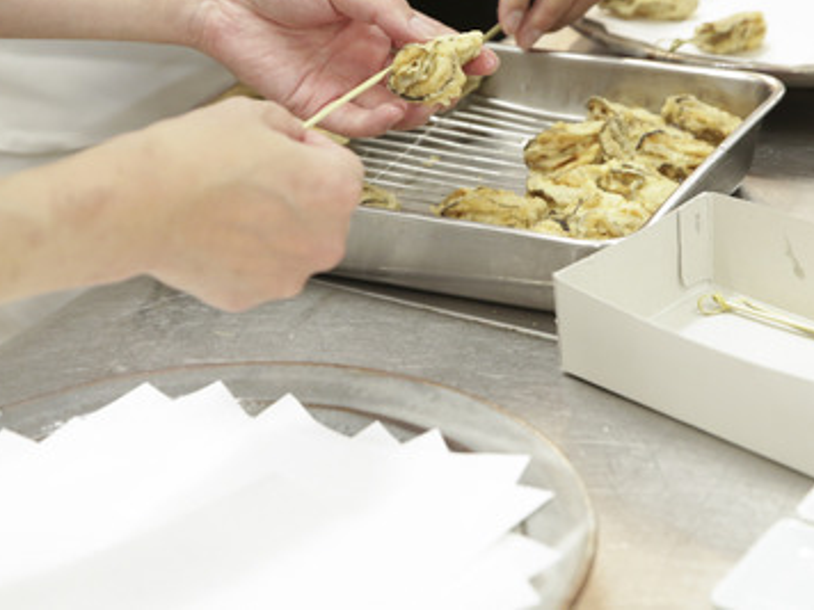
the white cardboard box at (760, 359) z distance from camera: 1.3 m
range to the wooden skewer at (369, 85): 1.5 m
